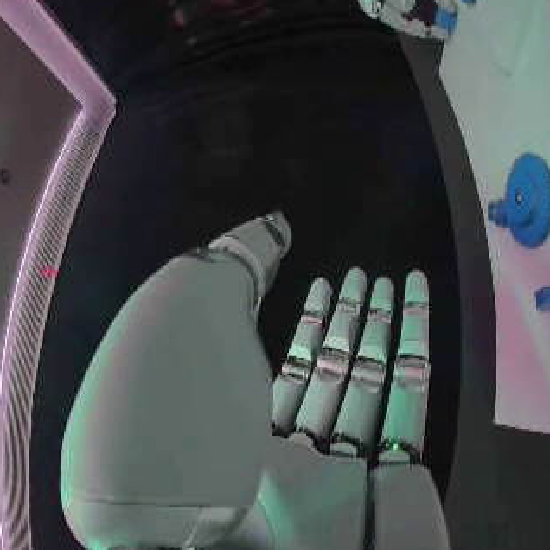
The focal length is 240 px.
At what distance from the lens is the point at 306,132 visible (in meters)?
0.802

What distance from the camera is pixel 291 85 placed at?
2.961ft

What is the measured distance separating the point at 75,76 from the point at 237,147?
1.502 metres

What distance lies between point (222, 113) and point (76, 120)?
1.207 m

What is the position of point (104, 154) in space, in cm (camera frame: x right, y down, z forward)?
(-112.8, -69.0, 124.6)

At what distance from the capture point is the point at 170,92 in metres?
1.183

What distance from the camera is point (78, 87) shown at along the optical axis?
3.659 ft

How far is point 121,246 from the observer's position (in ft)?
3.027

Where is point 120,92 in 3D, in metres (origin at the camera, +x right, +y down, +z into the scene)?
(-1.153, -1.185, 1.368)

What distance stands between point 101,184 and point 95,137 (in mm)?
455

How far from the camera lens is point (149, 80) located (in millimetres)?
1317

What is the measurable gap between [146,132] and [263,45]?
30.14 inches

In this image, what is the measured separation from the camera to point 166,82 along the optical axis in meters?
1.244

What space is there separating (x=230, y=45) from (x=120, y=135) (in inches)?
33.43

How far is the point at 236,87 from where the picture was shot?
100.2 centimetres

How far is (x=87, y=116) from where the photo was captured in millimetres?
1213

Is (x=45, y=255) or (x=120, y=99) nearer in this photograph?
(x=45, y=255)

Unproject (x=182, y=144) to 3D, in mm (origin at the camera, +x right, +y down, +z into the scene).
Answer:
(-422, -505, 990)

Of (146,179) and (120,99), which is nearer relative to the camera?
(146,179)

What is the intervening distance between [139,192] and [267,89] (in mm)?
717
